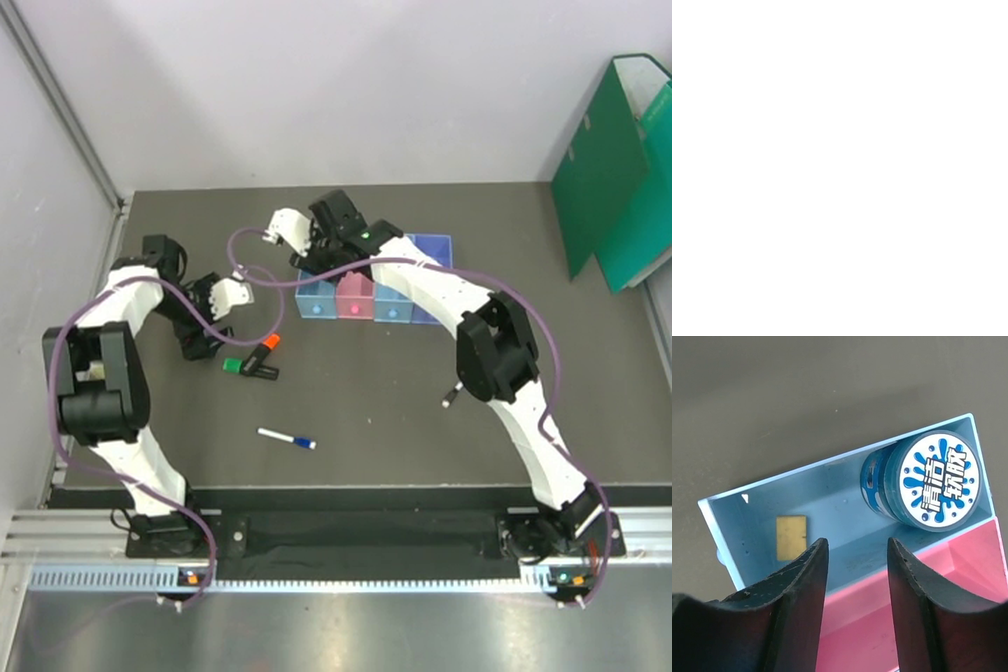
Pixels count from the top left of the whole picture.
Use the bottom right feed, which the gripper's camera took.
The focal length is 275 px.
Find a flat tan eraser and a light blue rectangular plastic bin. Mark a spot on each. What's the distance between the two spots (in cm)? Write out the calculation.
Flat tan eraser: at (791, 536), depth ≈ 20.4 cm
Light blue rectangular plastic bin: at (830, 514), depth ≈ 22.3 cm
Gap across the image ≈ 3.1 cm
Depth gap = 22.3 - 20.4 = 1.9 cm
Distance = √(gap across the image² + depth gap²) = √(3.1² + 1.9²) = 3.6 cm
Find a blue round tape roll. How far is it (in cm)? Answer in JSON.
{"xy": [938, 479], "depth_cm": 17.1}
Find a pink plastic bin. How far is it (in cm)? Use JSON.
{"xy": [970, 568], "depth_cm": 24.7}
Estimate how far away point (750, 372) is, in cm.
19.1
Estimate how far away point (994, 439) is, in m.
0.27
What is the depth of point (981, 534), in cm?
21.4
